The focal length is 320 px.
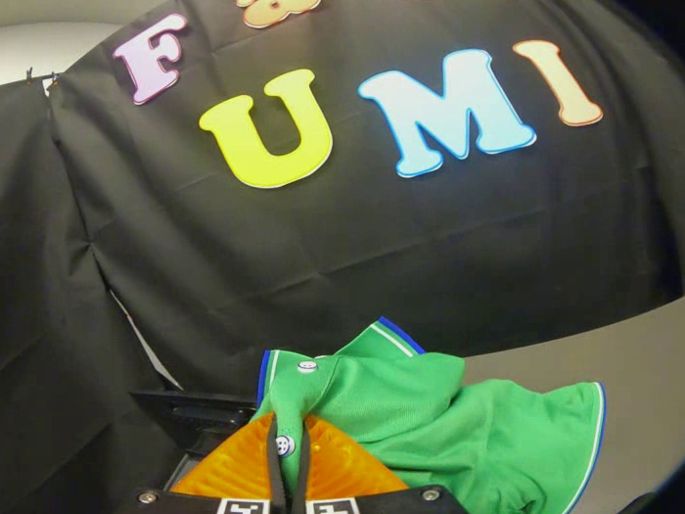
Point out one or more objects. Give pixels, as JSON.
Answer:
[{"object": "green shirt", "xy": [443, 425]}]

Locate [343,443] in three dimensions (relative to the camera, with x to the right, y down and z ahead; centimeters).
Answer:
(0.3, 8.3, 10.5)

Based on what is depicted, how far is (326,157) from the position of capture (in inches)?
29.89

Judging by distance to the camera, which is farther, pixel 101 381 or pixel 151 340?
pixel 151 340

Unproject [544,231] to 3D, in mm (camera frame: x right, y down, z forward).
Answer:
(529, -86, 713)

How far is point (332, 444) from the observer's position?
0.104m

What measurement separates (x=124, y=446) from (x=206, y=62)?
130.9 cm

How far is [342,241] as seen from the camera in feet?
2.654

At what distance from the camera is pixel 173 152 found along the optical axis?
752mm

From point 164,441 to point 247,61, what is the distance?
4.303ft

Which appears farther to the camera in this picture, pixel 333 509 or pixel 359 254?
pixel 359 254

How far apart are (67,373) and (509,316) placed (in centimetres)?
123.3

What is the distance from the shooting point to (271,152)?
762 mm

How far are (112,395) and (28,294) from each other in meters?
0.412

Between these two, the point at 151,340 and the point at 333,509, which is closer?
the point at 333,509

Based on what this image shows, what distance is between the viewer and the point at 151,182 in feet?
2.493

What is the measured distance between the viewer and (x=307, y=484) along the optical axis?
0.076m

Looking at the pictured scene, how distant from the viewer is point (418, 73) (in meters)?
0.641
